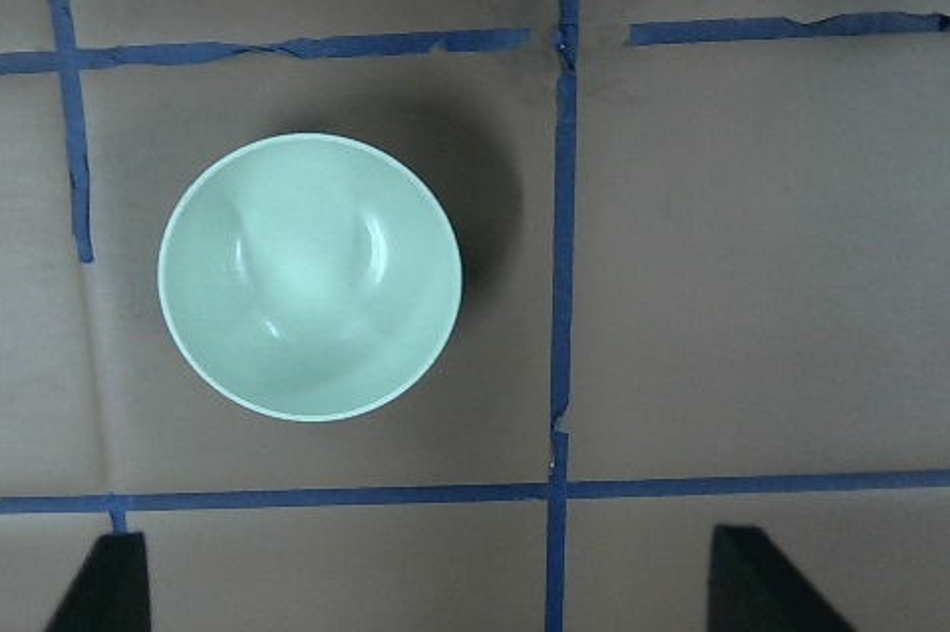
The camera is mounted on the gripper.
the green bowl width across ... 13.3 cm
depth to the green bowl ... 45.4 cm
